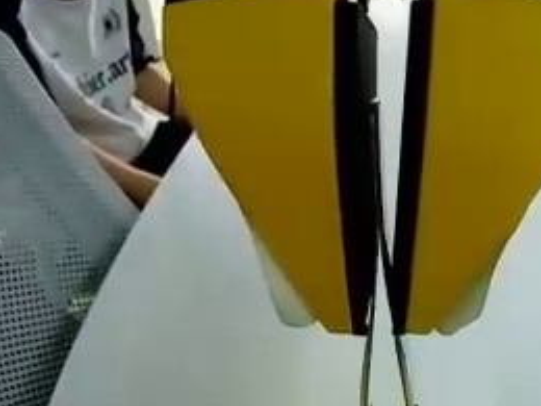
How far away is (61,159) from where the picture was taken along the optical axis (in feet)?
0.784

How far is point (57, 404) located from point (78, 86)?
0.636 meters

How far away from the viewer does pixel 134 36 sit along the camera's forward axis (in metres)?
0.793

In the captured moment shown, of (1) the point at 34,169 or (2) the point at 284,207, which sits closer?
(2) the point at 284,207

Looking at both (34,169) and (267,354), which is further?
(34,169)

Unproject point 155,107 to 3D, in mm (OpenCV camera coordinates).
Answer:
(-240, -192, 861)

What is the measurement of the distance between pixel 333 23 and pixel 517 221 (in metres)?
0.031

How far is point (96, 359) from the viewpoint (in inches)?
7.37

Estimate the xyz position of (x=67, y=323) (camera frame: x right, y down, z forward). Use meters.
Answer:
(-0.117, 0.062, 0.222)

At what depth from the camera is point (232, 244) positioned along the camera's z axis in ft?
0.752

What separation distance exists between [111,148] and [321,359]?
2.129 ft

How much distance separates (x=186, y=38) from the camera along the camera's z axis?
0.161 ft

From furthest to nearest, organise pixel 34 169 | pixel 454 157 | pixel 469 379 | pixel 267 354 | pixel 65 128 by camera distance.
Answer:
pixel 65 128 > pixel 34 169 > pixel 267 354 > pixel 469 379 > pixel 454 157

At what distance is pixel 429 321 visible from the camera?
57 millimetres

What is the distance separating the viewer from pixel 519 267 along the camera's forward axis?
6.86 inches

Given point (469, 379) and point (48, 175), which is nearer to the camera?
point (469, 379)

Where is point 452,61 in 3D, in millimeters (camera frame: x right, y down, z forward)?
(18, -15, 42)

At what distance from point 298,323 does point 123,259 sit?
0.644ft

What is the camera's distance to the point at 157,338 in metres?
0.189

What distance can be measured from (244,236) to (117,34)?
2.218ft

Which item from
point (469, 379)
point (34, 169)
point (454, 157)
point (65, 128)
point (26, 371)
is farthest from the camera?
point (65, 128)

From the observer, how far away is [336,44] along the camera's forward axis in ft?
0.148
